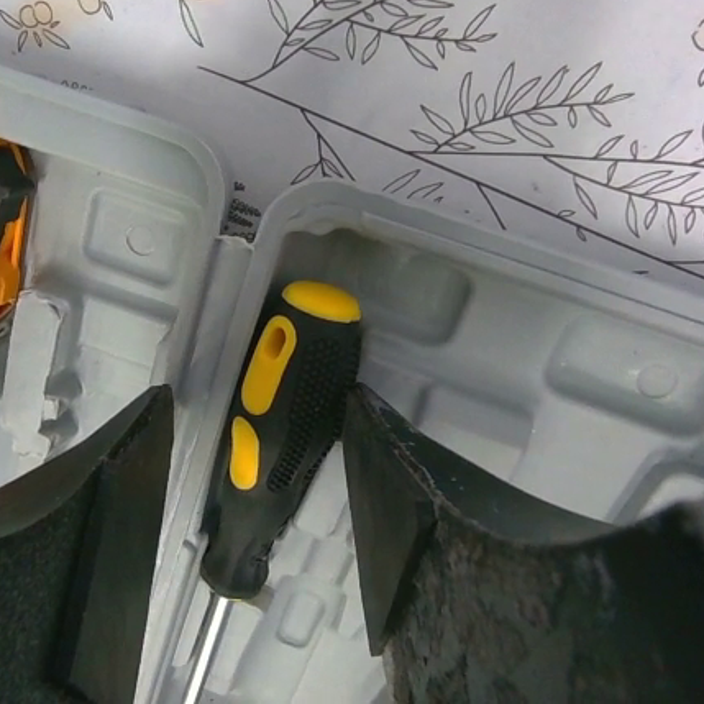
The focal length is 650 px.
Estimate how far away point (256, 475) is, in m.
0.147
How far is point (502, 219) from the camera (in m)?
0.144
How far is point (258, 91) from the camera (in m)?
0.147
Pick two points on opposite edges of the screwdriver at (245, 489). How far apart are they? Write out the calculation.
Real size ≈ 2.2 cm
Edge pixels: (212, 479), (298, 507)
Size in the image = √((298 − 212)² + (507 − 479)²) = 90 px
